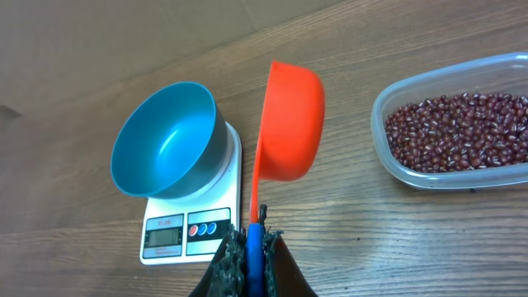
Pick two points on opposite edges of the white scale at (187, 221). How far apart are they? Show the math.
Physical span ~ 18.6 cm
Edges: (144, 263), (241, 169)
Apparent span = sqrt((241 - 144)**2 + (263 - 169)**2) = 135 px
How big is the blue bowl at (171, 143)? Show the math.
Physical span ~ 16.7 cm
Edges: (111, 172), (223, 118)
Apparent span = sqrt((223 - 111)**2 + (172 - 118)**2) = 124 px
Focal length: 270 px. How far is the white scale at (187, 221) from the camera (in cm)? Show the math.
Distance = focal length * physical span / apparent span = 270 * 18.6 / 135 = 37.2 cm
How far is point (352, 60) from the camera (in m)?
0.411
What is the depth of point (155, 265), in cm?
37.6
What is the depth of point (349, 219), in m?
0.303
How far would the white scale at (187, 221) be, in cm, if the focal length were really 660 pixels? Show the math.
Distance = focal length * physical span / apparent span = 660 * 18.6 / 135 = 90.9 cm
